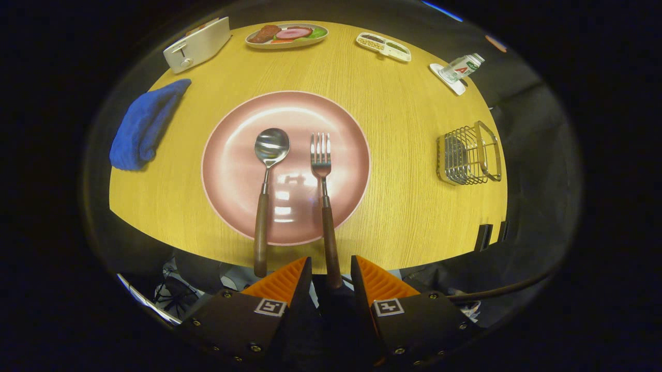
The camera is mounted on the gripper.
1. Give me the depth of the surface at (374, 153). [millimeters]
237 mm
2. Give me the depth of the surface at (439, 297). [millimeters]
61 mm
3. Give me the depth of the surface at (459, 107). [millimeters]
323 mm
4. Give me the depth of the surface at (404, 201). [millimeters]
243 mm
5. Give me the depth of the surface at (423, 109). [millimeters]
278 mm
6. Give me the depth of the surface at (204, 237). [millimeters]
170 mm
